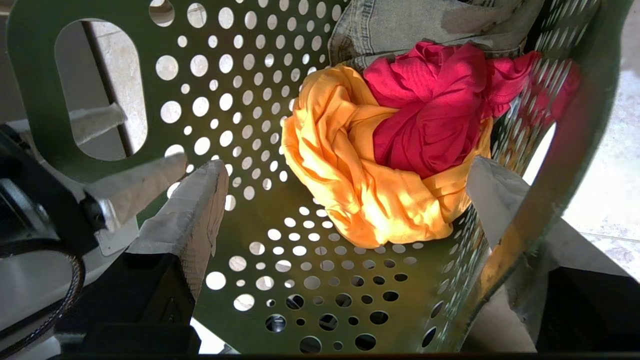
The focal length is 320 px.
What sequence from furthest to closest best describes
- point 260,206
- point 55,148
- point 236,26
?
point 260,206 > point 236,26 > point 55,148

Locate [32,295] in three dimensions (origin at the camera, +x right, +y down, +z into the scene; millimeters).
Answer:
(-698, 279, 758)

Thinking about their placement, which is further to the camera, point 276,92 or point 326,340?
point 276,92

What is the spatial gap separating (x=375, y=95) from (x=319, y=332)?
24.8cm

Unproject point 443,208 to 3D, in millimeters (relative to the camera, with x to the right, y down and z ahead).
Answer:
(124, 30, 332)

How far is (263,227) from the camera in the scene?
406 mm

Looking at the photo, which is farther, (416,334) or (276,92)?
(276,92)

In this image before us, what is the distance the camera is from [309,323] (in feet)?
1.008

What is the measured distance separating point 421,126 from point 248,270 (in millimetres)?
238

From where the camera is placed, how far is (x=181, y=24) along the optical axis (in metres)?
0.266

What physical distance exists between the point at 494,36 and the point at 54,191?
0.370 metres

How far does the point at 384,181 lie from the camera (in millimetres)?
330

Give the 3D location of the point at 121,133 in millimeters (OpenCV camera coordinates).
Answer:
(-581, -130, 915)

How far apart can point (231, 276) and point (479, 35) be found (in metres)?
0.351

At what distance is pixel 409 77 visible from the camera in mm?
315

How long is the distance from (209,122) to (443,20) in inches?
10.10

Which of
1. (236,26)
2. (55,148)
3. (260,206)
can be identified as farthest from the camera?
(260,206)

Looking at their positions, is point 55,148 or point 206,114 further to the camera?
point 206,114

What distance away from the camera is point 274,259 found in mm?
377

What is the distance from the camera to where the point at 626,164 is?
0.349 m

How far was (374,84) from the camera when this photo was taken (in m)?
0.344

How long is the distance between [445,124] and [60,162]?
313mm

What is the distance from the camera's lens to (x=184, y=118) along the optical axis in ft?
0.991
